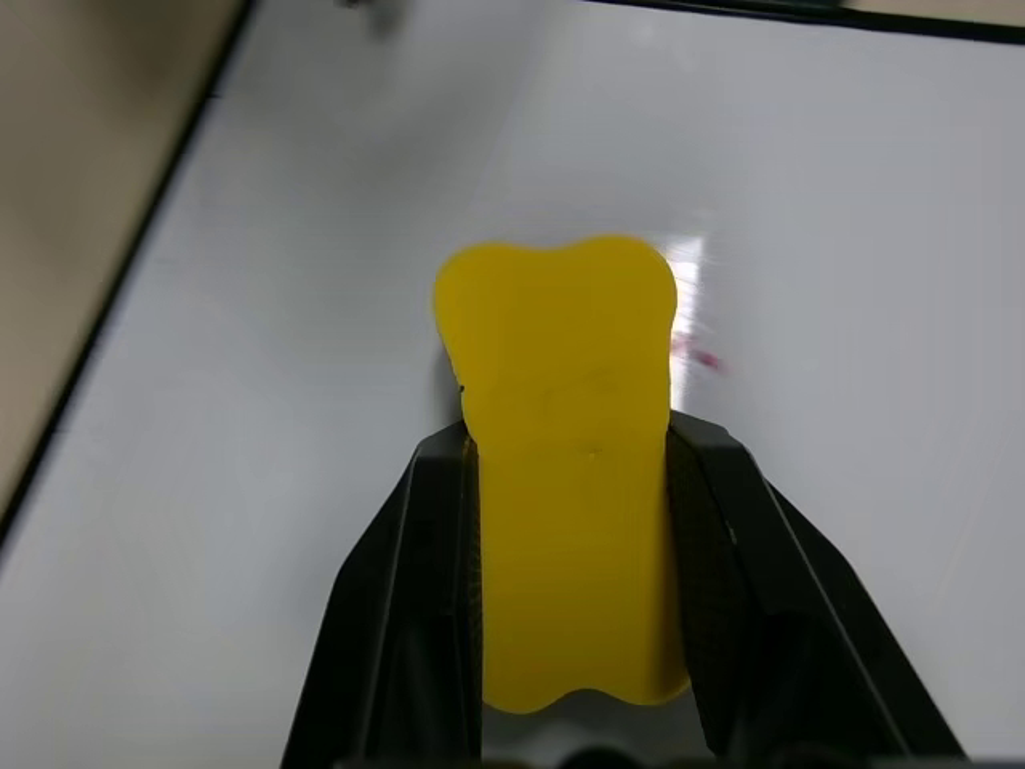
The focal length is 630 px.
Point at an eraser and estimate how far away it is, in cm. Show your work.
Pixel: (570, 511)
Edges: (551, 248), (577, 690)
Size in pixels = sqrt((577 - 551)^2 + (690 - 248)^2) = 443 px
True size: about 6.0 cm
Depth = focal length * true size / size in pixels = 630 * 6.0 / 443 = 8.5 cm
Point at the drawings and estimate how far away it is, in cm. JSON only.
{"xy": [700, 356], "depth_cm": 11.3}
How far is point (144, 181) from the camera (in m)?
0.132
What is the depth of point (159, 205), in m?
0.130
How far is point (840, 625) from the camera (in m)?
0.060
